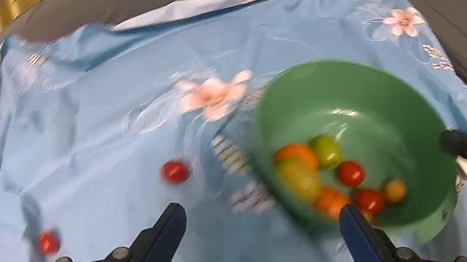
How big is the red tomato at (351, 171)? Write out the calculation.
True span ≈ 2.6 cm
Edges: (341, 182), (359, 164)
Apparent span = √((359 − 341)² + (182 − 164)²) = 25 px
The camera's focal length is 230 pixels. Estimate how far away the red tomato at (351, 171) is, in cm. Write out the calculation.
Depth = focal length × true span ÷ apparent span = 230 × 2.6 ÷ 25 = 23.9 cm
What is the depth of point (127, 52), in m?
0.404
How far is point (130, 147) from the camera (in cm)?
25.0
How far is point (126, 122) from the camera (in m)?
0.246
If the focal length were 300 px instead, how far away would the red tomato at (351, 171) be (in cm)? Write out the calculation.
Depth = focal length × true span ÷ apparent span = 300 × 2.6 ÷ 25 = 31.2 cm
